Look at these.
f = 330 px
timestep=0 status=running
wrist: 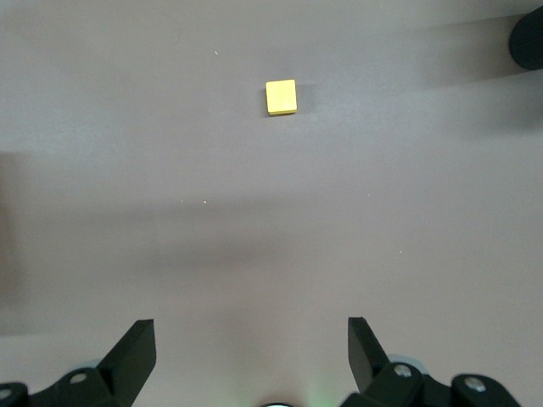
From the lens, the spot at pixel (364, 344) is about 5 inches away.
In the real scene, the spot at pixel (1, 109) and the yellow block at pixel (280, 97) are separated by 21 inches, point to point.
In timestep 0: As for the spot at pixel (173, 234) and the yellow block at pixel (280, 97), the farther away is the spot at pixel (173, 234).
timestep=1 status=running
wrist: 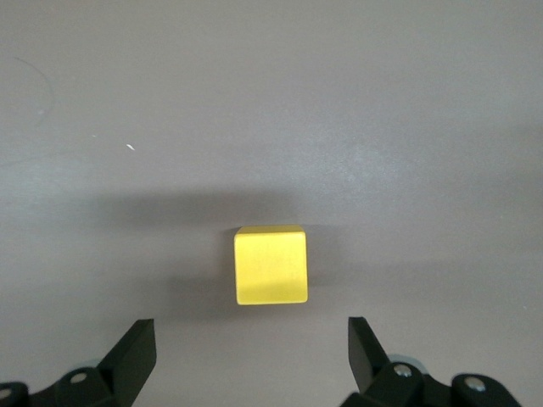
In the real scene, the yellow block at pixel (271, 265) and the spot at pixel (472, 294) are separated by 7 inches, point to point.
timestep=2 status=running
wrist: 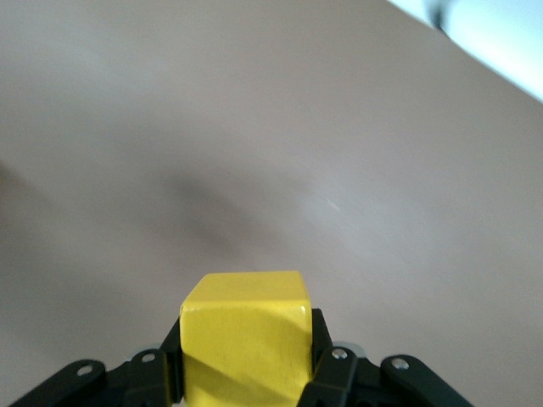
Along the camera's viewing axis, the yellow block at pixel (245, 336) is 5 inches out.
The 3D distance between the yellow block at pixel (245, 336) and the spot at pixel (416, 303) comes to 11 inches.
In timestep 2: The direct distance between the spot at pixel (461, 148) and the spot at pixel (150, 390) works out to 14 inches.
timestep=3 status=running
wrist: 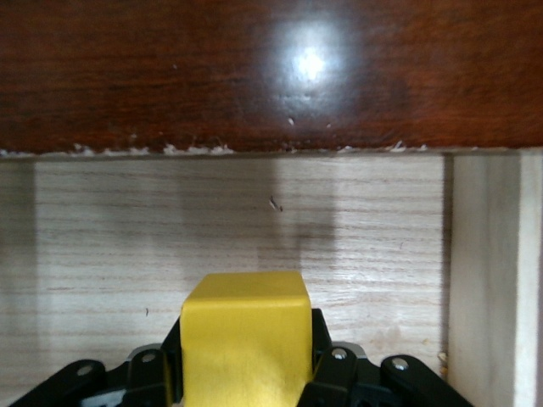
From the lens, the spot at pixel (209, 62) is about 4 inches away.
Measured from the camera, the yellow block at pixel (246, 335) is 5 inches away.
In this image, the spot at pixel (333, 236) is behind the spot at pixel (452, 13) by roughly 4 inches.
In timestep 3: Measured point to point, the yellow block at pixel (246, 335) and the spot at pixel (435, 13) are 5 inches apart.
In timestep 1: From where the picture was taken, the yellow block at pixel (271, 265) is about 9 inches away.
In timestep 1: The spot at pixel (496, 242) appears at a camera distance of 11 inches.
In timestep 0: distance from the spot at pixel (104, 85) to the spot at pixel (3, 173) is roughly 11 inches
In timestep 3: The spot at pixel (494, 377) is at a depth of 6 inches.
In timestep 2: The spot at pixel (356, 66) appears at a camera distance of 14 inches.
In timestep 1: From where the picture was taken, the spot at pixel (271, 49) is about 10 inches away.
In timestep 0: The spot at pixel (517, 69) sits 22 inches from the camera.
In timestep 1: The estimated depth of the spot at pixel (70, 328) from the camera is 11 inches.
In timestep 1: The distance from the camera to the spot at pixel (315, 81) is 10 inches.
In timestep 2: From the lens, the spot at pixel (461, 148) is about 14 inches away.
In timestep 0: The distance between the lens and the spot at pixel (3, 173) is 26 inches.
